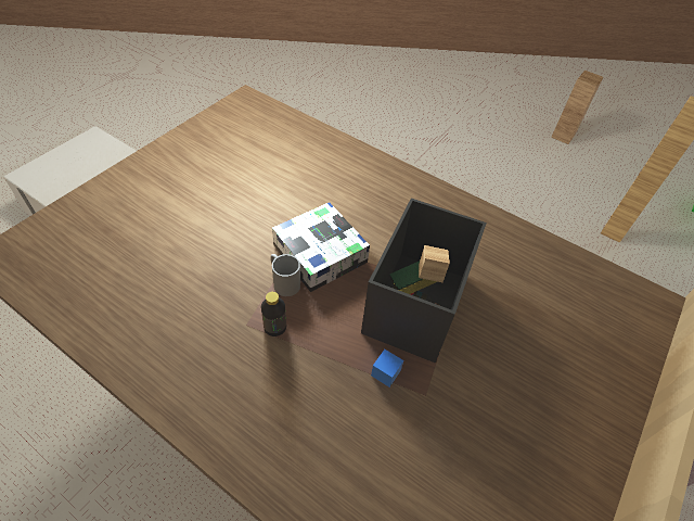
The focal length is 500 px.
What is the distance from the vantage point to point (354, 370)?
121.7cm

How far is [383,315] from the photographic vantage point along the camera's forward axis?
1.18 m

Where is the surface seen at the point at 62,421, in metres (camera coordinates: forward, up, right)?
(2.008, -0.645, -1.141)

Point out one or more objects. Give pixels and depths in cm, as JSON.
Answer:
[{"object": "cube", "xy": [386, 368], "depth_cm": 116.6}, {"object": "box", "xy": [321, 245], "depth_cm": 136.3}, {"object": "mug", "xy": [285, 267], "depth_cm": 135.7}]

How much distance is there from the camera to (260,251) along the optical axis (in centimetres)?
143.9

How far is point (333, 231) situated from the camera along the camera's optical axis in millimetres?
1398

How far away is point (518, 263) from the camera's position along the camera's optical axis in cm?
146.4

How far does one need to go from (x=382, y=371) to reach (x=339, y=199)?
2.075ft

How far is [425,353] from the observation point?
48.29 inches

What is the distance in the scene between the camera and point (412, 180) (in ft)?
5.47

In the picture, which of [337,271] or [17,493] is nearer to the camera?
[337,271]

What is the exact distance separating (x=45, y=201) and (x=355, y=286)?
1836 millimetres

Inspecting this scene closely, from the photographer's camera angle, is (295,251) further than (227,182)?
No

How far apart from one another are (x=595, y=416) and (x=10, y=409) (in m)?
2.14

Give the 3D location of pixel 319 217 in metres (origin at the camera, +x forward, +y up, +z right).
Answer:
(1.430, 0.122, -0.079)

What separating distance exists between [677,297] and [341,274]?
95.2 centimetres

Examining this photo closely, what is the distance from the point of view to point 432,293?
1.37m

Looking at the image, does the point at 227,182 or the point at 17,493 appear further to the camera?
the point at 17,493
